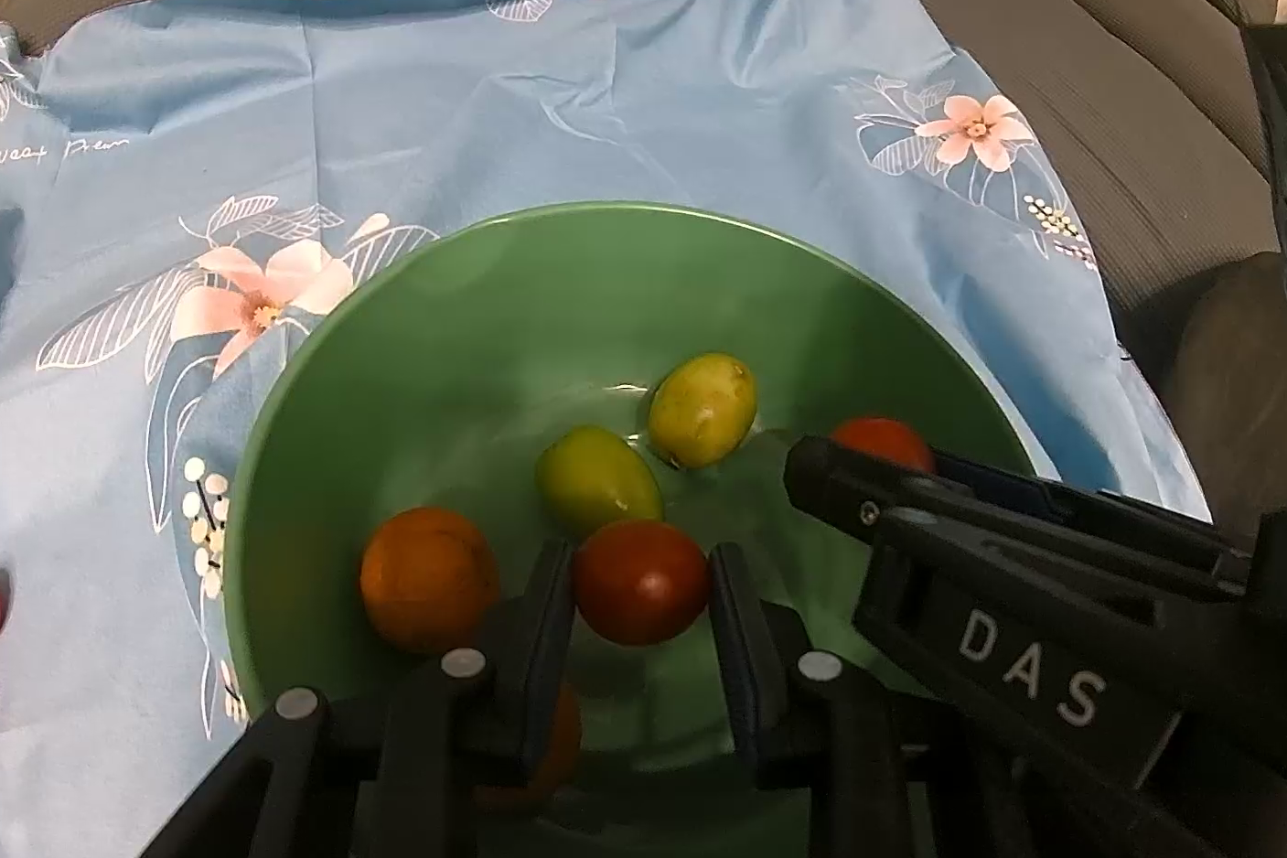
Prompt: Is the cloth at [216, 135] on the right-hand or left-hand side of the yellow-green fruit at [703, 408] in this picture?
Response: Left

Prompt: To drag the cloth at [216, 135] across to the yellow-green fruit at [703, 408], does it go up or down in the image?
Response: Down

Prompt: Is the yellow-green fruit at [703, 408] narrower than 0.028 m or not? Return a boolean.
Response: False

